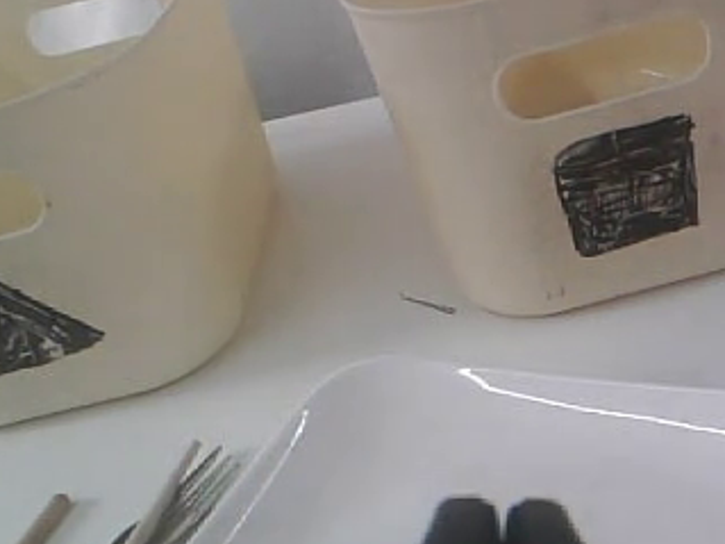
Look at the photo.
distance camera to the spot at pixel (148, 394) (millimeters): 460
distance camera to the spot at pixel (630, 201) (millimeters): 377
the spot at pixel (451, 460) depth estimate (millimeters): 359
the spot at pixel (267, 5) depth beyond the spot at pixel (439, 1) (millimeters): 173
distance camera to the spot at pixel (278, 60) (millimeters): 761
